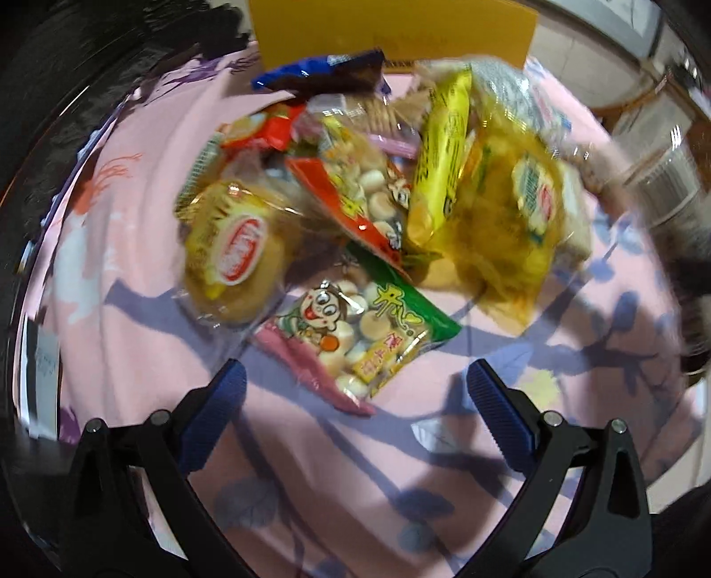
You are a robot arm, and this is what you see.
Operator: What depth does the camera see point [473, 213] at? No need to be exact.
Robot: 12 centimetres.
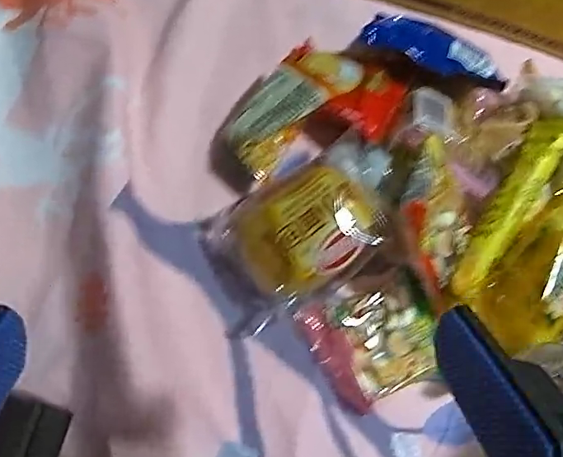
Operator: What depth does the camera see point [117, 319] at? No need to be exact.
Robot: 23 centimetres.
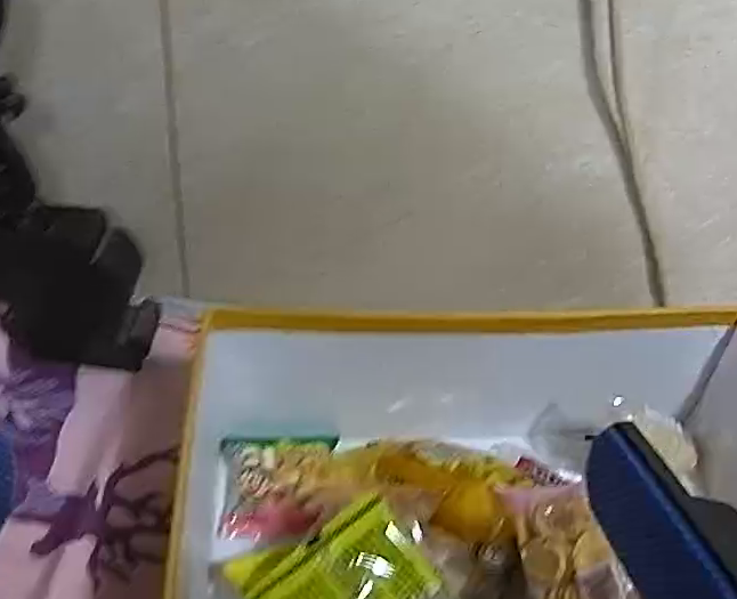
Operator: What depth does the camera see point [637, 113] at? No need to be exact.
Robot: 43 centimetres.
